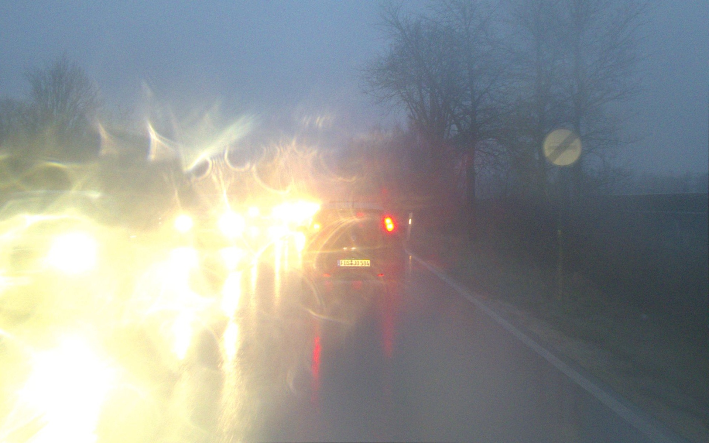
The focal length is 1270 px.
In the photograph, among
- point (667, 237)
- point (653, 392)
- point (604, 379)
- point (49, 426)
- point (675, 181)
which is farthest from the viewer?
point (667, 237)

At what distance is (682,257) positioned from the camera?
2490 cm

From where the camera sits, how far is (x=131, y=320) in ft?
54.8

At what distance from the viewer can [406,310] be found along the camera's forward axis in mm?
19199

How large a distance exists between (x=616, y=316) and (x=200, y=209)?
2567 centimetres

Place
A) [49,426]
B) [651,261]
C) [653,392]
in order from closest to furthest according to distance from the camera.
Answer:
[49,426] < [653,392] < [651,261]

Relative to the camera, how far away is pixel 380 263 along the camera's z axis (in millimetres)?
19249

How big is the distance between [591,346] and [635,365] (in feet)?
6.26

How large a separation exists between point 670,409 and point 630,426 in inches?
31.1

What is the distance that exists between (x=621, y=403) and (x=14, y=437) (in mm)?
4460

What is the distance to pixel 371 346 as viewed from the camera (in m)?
19.2

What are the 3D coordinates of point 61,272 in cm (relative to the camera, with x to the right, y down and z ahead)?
(-383, 73, 1669)

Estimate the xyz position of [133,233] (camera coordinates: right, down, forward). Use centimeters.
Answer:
(-294, 22, 1702)

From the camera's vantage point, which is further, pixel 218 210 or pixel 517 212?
pixel 218 210

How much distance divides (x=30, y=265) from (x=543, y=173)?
25.0 ft

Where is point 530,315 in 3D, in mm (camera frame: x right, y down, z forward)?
(2393, 1311, 17004)

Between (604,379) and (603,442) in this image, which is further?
(603,442)

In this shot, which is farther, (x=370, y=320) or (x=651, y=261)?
(x=651, y=261)

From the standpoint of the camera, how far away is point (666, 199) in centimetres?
1881

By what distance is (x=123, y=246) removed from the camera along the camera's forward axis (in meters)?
17.0

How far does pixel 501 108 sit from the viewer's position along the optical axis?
1907 cm

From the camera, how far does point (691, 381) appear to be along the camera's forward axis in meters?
10.5

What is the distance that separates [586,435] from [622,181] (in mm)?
3840
